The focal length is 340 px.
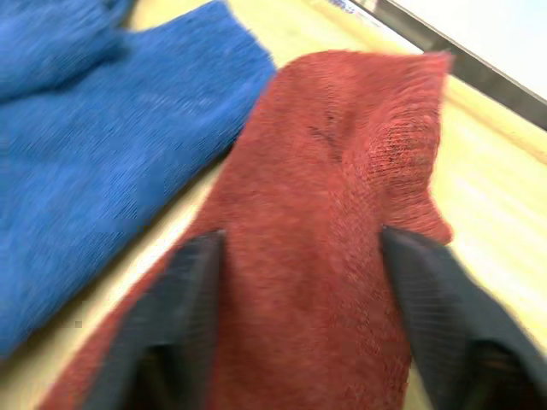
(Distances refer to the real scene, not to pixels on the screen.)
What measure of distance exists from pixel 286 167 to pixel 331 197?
0.060ft

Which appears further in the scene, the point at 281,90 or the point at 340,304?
the point at 281,90

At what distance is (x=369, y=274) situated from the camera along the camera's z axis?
97 millimetres

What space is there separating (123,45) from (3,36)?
42 millimetres

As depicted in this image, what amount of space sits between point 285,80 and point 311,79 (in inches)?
0.41

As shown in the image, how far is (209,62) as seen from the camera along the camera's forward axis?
5.59 inches

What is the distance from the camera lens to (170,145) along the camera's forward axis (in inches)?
4.74

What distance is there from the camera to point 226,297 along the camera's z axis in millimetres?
97

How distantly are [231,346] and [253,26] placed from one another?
0.465 feet

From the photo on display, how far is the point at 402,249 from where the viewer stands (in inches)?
3.43

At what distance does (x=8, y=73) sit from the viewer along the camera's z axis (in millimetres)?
124

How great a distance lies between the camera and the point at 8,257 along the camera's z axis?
99mm

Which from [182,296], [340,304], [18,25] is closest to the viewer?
[182,296]

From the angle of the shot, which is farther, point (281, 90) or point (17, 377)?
point (281, 90)

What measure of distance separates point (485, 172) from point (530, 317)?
0.188ft

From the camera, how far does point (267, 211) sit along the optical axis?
4.27 inches

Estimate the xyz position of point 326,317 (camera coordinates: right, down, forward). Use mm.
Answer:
(15, 32, 95)

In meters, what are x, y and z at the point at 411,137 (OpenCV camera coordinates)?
(0.043, -0.022, 0.107)

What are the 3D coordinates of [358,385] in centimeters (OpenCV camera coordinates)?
(2.2, 4.8, 8.8)

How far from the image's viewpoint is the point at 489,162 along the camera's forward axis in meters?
0.141

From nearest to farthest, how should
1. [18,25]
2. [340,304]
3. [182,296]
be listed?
[182,296] < [340,304] < [18,25]

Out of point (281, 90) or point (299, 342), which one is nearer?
point (299, 342)
